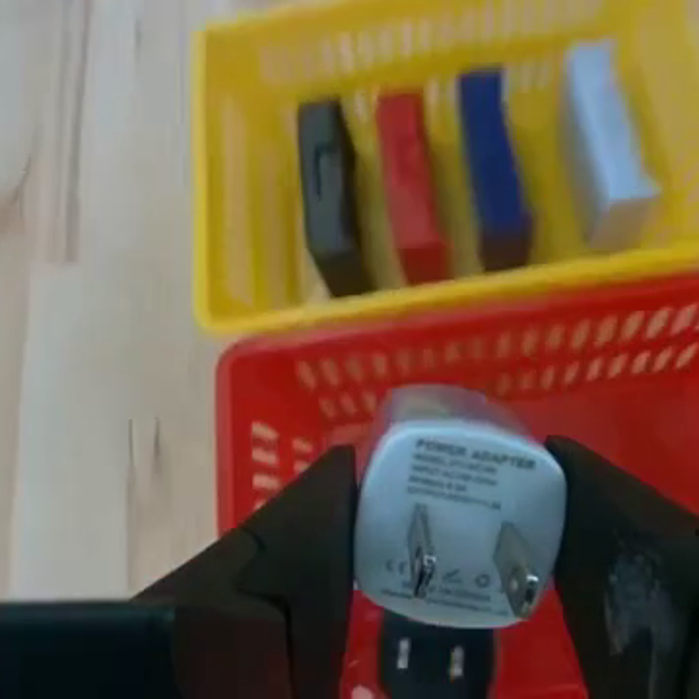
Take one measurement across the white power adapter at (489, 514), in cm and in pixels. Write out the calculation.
Actual size: about 2.9 cm
Edges: (362, 489), (562, 529)
Apparent size = sqrt((562 - 362)^2 + (529 - 489)^2) = 204 px
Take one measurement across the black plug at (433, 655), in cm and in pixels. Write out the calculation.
Actual size: about 2.8 cm
Edges: (379, 655), (494, 655)
Apparent size = 494 - 379 = 115 px
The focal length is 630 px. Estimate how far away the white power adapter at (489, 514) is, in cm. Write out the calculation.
Depth = focal length * actual size / apparent size = 630 * 2.9 / 204 = 9.0 cm
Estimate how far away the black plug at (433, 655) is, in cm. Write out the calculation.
Depth = focal length * actual size / apparent size = 630 * 2.8 / 115 = 15.3 cm
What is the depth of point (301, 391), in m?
0.186
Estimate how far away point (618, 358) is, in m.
0.190
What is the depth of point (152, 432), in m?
0.224
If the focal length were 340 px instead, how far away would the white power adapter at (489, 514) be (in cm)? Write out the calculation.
Depth = focal length * actual size / apparent size = 340 * 2.9 / 204 = 4.8 cm
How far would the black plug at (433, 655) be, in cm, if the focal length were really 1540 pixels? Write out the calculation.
Depth = focal length * actual size / apparent size = 1540 * 2.8 / 115 = 37.5 cm
